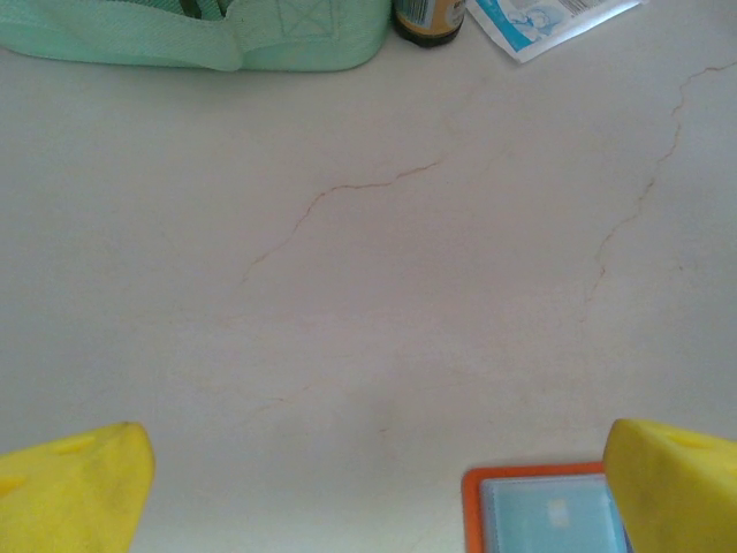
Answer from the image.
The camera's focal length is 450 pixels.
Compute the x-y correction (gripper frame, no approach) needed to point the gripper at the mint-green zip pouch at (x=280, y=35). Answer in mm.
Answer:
50 millimeters left and 84 millimeters up
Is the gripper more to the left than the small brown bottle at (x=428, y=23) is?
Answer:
yes
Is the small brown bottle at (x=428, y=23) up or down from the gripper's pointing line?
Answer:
up
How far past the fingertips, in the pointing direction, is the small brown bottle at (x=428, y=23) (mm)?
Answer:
about 230 millimeters
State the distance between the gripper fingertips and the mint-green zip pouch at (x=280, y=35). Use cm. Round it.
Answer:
about 22 centimeters
